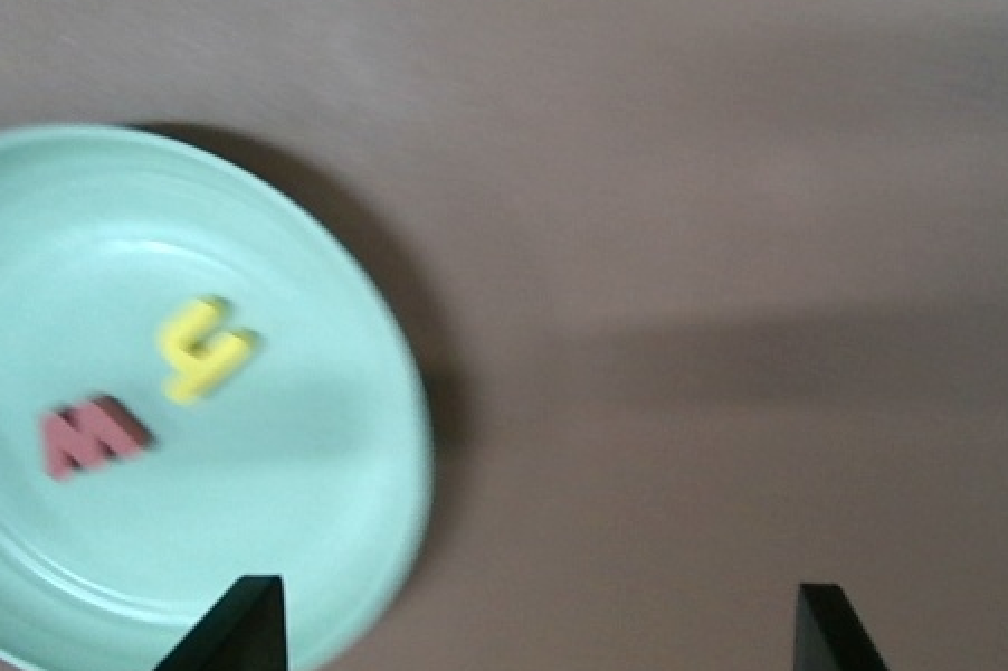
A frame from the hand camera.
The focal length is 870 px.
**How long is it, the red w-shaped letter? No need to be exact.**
It comes to about 3 cm.

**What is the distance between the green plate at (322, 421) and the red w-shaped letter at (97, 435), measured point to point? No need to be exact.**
roughly 8 cm

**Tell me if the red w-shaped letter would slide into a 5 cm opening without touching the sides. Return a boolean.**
true

